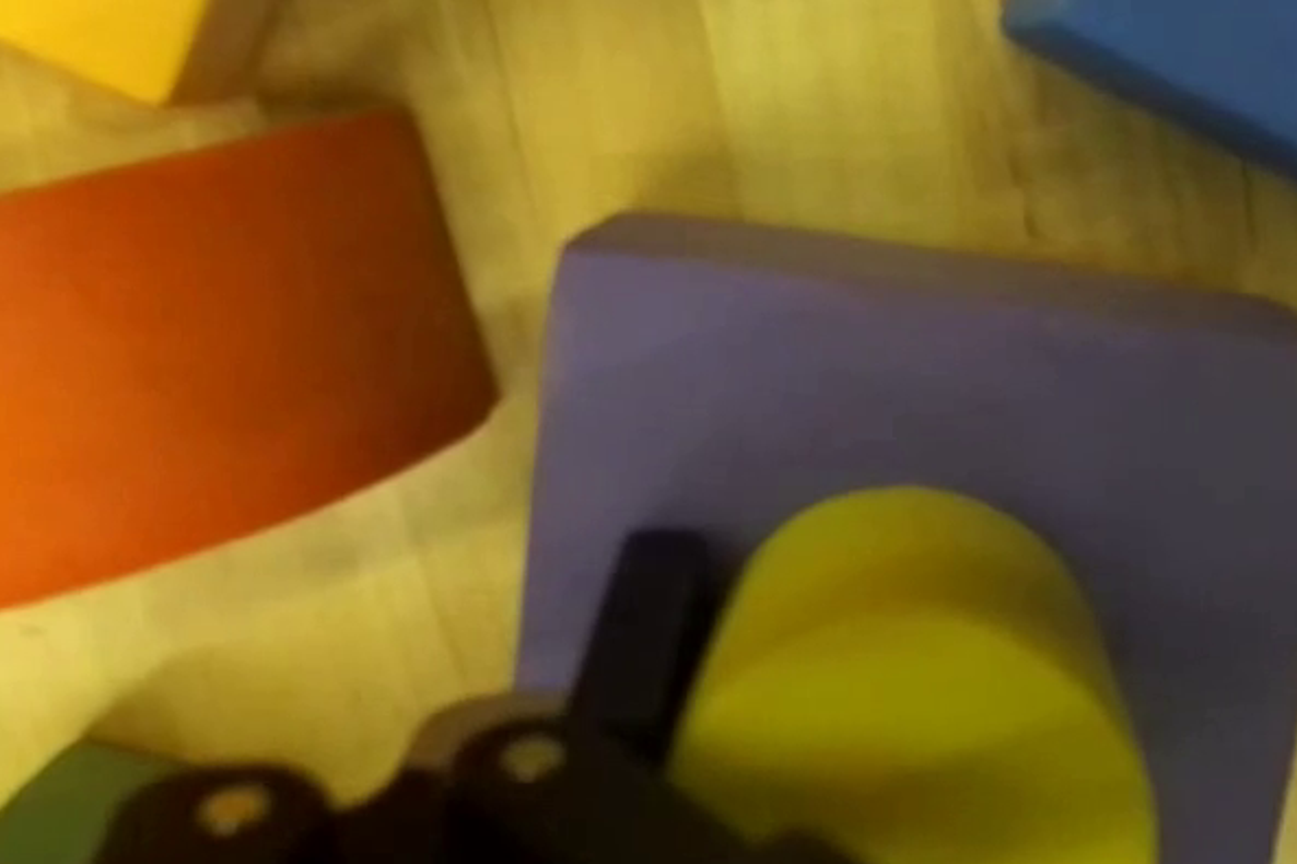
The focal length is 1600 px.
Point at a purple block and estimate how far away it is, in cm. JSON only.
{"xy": [956, 370], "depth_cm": 15.1}
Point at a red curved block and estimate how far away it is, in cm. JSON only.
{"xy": [82, 386], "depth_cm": 14.7}
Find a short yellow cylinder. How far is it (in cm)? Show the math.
Position in the image: (924, 744)
Opposite edges: (731, 605), (1152, 811)
Apparent span = sqrt((1152 - 731)^2 + (811 - 605)^2) = 469 px
True span: about 3.8 cm
Depth = focal length * true span / apparent span = 1600 * 3.8 / 469 = 13.0 cm
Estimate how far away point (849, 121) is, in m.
0.184
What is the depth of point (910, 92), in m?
0.183
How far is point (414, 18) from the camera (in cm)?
17.9
